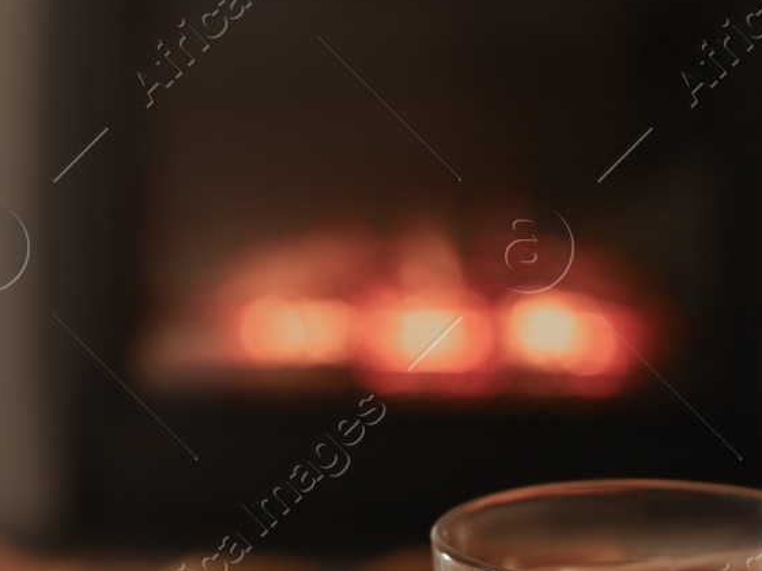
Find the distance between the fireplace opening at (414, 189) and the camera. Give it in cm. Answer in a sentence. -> It's 209 centimeters away.
